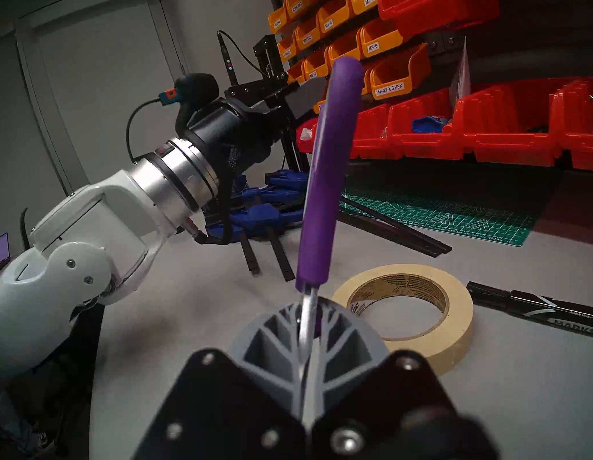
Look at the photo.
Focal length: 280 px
Looking at the black marker at pixel column 564, row 315 and the point at column 97, row 103, the camera sits closer to the black marker at pixel column 564, row 315.
In this photo, of the point at column 160, row 16 and the point at column 338, row 1, the more distant one is the point at column 160, row 16.
The z-distance from the camera to the point at column 556, row 314 is 166 mm.
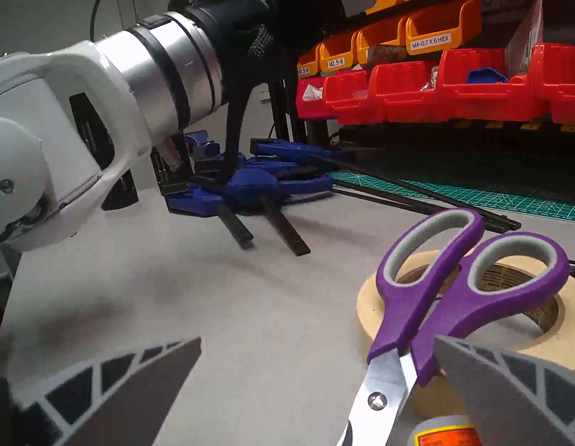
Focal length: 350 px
Looking at the scissors at pixel column 425, row 327 and the point at column 483, row 416, the camera sits closer to the point at column 483, row 416.
In this photo, of the point at column 288, row 200 and the point at column 7, row 47, the more distant one is the point at column 7, row 47.
The z-distance from the camera to the point at column 389, row 170 is 536 mm.
